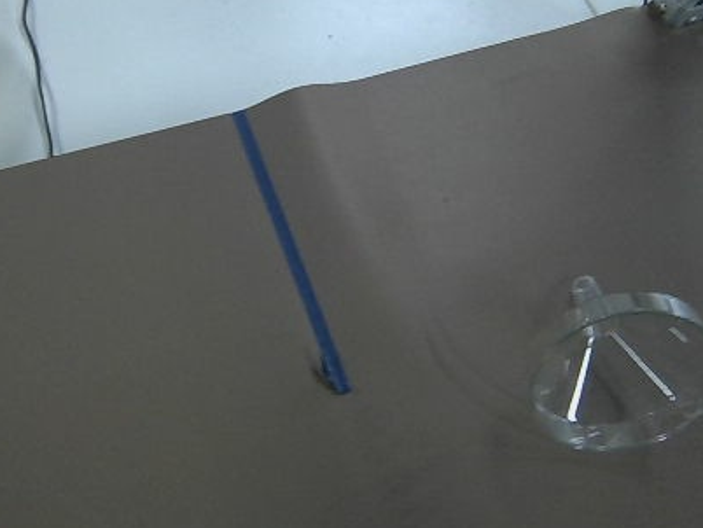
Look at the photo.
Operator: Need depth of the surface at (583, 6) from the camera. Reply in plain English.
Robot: Looks like 83.0 centimeters.
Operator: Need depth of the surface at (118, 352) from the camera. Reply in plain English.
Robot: Looks like 51.5 centimeters.
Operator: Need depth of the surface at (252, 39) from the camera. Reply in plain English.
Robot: Looks like 75.4 centimeters.
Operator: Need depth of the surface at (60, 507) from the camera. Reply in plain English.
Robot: Looks like 47.2 centimeters.
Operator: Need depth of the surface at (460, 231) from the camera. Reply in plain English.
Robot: Looks like 58.7 centimeters.
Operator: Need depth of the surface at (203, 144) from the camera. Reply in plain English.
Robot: Looks like 58.5 centimeters.
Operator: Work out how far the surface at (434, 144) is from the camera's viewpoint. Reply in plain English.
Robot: 61.4 centimeters or so.
